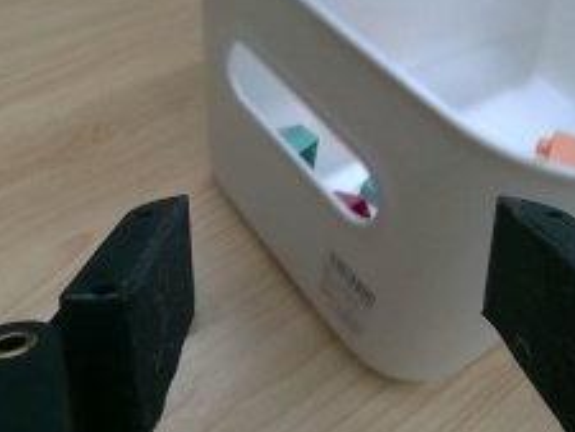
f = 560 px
- Depth difference? the spot at (x=264, y=177) vs. the spot at (x=323, y=52). Give it in cm.
- 7.5 cm.
- the depth at the spot at (x=376, y=54) (cm)?
- 13.6 cm.
- distance from camera to the spot at (x=392, y=154) (cm)?
- 14.8 cm.
- what's the real distance the spot at (x=376, y=54) to the spot at (x=545, y=338)
Give it in cm.
- 8.0 cm.
- Which one is more in the foreground, the spot at (x=545, y=338) or the spot at (x=256, y=85)?
- The spot at (x=545, y=338).
